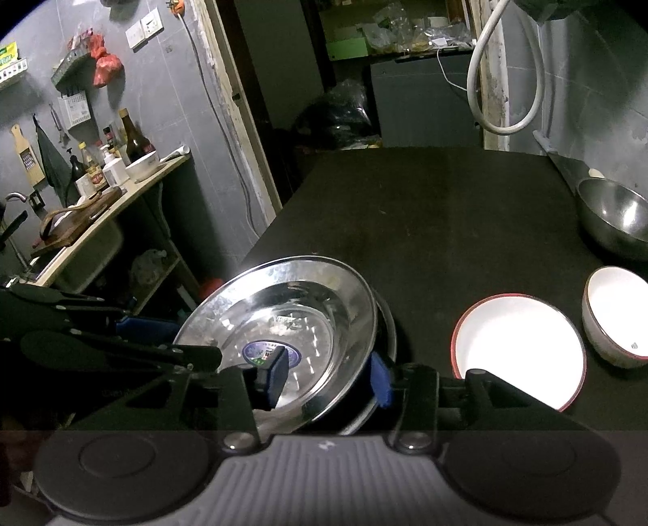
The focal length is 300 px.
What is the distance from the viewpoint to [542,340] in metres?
0.152

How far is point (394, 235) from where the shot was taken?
0.305 meters

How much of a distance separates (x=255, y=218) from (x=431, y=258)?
2.868 ft

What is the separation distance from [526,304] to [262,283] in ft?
0.634

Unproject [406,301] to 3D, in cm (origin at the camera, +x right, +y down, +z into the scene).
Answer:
(6.1, 1.7, 23.8)

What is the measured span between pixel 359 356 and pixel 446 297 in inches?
4.53

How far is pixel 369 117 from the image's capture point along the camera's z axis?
1.531 m

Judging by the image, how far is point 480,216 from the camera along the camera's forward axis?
299 millimetres

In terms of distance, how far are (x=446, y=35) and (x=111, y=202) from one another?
1347 mm

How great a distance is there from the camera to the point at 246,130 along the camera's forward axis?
0.814 m

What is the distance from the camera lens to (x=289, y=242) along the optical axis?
0.336 m

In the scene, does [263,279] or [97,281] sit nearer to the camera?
[263,279]

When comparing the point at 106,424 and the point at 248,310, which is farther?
the point at 248,310

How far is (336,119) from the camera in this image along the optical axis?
5.017 ft

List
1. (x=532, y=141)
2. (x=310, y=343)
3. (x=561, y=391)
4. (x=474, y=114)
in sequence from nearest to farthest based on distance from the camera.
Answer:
(x=561, y=391) → (x=310, y=343) → (x=474, y=114) → (x=532, y=141)

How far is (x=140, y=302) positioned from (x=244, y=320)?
0.963 metres

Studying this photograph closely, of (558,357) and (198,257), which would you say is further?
(198,257)

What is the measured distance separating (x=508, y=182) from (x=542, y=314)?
0.262 m

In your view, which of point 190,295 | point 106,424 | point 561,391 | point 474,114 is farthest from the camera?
point 190,295

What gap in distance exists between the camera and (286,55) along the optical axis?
1400 mm

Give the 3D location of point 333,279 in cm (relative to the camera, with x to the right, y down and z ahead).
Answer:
(0.2, -0.1, 20.5)

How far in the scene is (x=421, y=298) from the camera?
23.7 cm

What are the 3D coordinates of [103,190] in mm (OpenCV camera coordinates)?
(-909, -360, 909)
